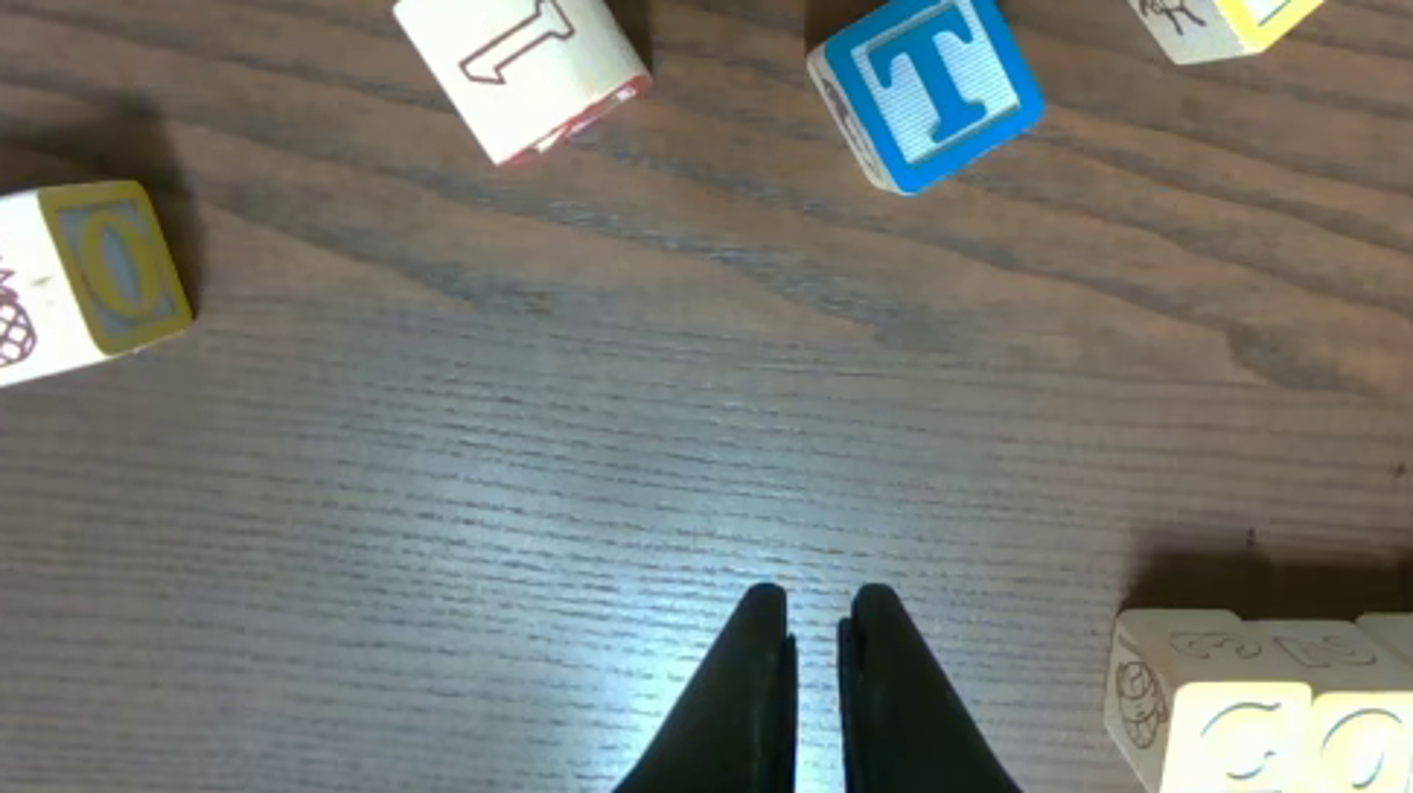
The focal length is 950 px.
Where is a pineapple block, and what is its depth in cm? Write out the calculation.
Location: (33, 290)
Edge pixels: (4, 195), (46, 374)
Size in the image = sqrt((46 - 4)^2 + (374 - 195)^2) = 184 px
Physical size ≈ 3.0 cm
Depth = focal length * physical size / size in the image = 950 * 3.0 / 184 = 15.5 cm
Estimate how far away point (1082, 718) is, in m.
0.222
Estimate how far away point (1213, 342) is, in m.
0.208
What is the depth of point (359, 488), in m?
0.195
